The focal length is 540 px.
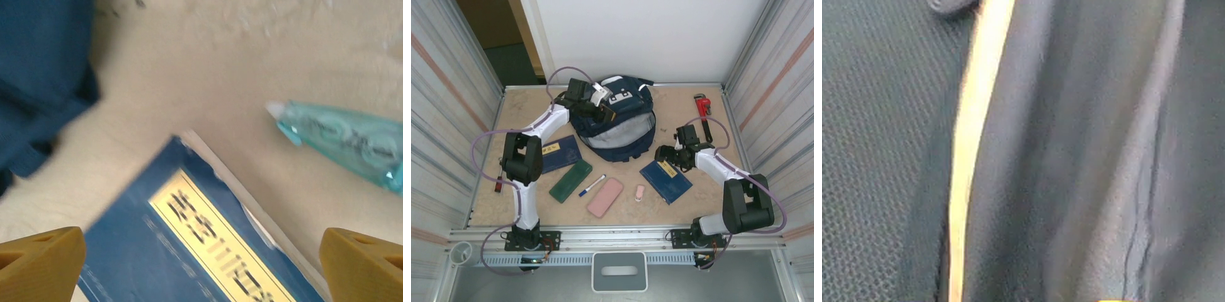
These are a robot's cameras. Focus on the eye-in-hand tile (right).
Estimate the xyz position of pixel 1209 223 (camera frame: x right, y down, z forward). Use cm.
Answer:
(4.7, 1.8, 14.0)

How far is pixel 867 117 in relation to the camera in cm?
16.4

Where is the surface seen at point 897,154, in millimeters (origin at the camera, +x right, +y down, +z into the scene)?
(-39, 1, 162)

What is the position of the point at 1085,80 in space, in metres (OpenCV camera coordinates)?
(0.012, -0.014, 0.106)

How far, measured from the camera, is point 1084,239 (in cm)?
9.3

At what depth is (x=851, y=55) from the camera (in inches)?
6.63

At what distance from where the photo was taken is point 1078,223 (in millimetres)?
95

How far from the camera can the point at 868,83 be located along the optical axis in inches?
6.51

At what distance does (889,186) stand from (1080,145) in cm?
7.7

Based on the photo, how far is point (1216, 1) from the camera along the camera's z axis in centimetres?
14.8

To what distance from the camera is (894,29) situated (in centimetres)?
17.1

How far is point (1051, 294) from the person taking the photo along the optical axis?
0.311 ft

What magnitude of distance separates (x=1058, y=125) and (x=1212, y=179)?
0.057 meters

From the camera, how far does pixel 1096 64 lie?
0.105 m

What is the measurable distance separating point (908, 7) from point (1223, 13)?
0.317ft
